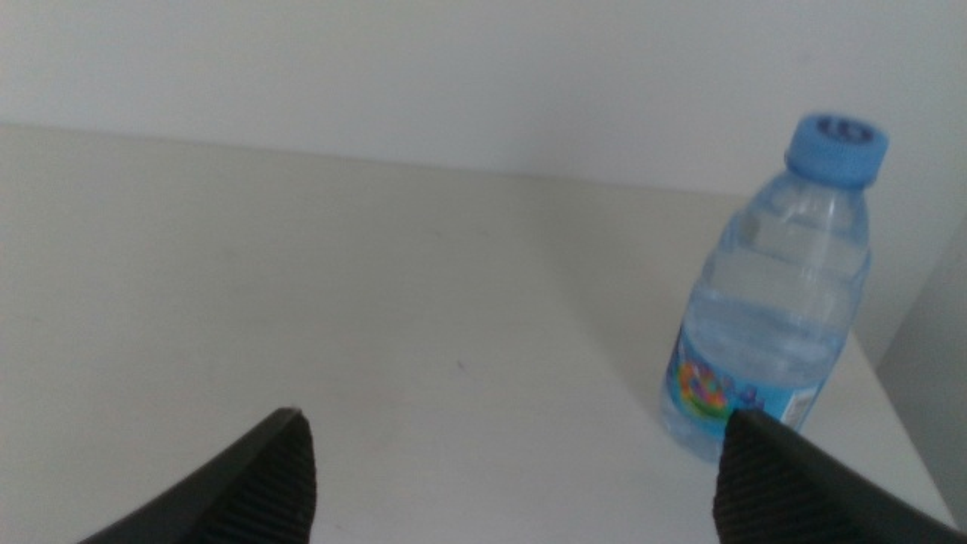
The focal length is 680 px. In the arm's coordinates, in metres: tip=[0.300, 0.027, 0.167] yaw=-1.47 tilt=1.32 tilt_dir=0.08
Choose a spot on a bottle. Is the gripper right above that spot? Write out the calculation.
Bottle: at (777, 292)
Going straight down, the gripper lands: below the picture
Offset right in the picture ≈ 0.111 m
Offset up in the picture ≈ 0.136 m
Picture right, in the arm's axes = (cos(yaw), sin(yaw)) = (cos(-1.47), sin(-1.47)) = (0.101, -0.995)
Picture up, in the arm's axes = (-sin(yaw), cos(yaw)) = (0.995, 0.101)
Move = offset right · picture right + offset up · picture up = 0.111 · (0.101, -0.995) + 0.136 · (0.995, 0.101) = (0.147, -0.097) m
Goal = tip + move = (0.300, 0.027) + (0.147, -0.097) = (0.447, -0.070) m
Length of the move = √(0.147² + (-0.097)²) = 0.176 m
Lined up (within 0.02 m)? 0.176 ≥ 0.02, so no
